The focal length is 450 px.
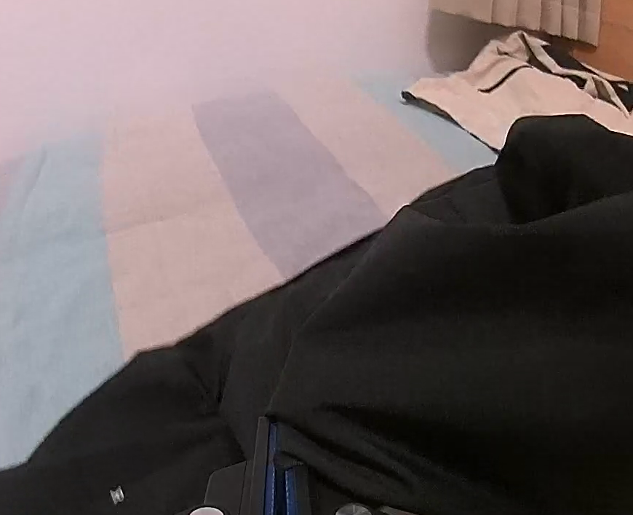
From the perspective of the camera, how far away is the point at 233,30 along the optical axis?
704 millimetres

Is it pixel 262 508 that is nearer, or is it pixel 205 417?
pixel 262 508

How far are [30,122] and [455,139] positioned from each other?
67.5cm

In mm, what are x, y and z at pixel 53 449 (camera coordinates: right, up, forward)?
(-158, -111, 218)

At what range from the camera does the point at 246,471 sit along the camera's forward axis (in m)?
0.088

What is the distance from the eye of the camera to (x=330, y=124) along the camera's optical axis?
63.6cm

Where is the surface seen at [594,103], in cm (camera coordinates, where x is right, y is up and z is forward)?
(55.8, 33.0, 74.3)

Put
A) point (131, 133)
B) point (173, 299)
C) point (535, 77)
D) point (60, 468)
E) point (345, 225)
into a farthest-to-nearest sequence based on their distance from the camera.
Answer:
point (535, 77)
point (131, 133)
point (345, 225)
point (173, 299)
point (60, 468)

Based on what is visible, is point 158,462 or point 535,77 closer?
point 158,462

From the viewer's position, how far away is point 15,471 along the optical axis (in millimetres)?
194

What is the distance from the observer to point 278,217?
1.558 ft

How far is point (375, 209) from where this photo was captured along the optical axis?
0.490 meters

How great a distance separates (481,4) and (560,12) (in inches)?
9.37

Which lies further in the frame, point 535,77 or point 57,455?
point 535,77

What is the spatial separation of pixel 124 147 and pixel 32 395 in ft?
1.385

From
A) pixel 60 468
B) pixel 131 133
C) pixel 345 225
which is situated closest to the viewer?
pixel 60 468

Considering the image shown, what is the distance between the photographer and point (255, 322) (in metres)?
0.281

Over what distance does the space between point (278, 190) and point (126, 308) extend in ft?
0.749

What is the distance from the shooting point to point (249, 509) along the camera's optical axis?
0.075m

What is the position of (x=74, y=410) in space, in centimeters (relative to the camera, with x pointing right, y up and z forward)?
(-15.4, -9.4, 24.5)

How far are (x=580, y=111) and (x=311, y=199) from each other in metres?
0.582

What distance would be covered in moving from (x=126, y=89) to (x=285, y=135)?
30.5 cm

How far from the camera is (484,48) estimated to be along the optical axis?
0.836 meters
